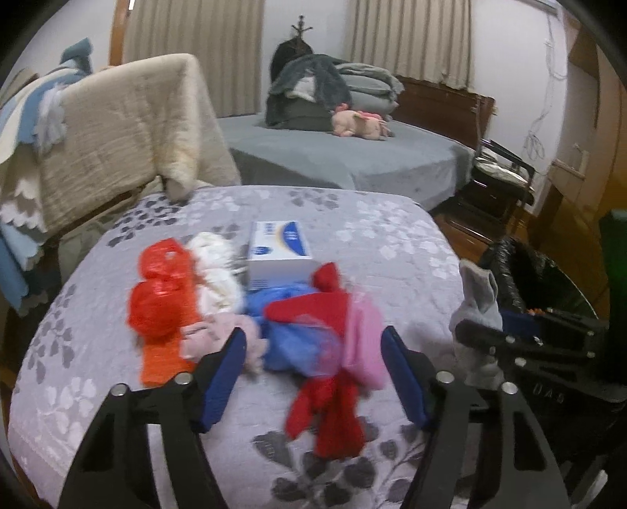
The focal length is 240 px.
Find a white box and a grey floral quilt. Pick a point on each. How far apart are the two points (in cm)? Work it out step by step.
White box: pixel (279, 255), depth ≈ 20.6 cm
Grey floral quilt: pixel (386, 244), depth ≈ 31.0 cm
Difference in the image plane ≈ 12.8 cm
Depth difference = 31.0 - 20.6 = 10.4 cm
Straight-line distance = √(difference in the image plane² + depth difference²) = √(12.8² + 10.4²) = 16.5 cm
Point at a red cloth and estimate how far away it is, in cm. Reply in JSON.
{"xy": [332, 398], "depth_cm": 14.2}
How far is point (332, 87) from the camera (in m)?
1.097
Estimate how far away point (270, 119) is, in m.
1.273
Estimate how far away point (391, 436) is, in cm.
13.6
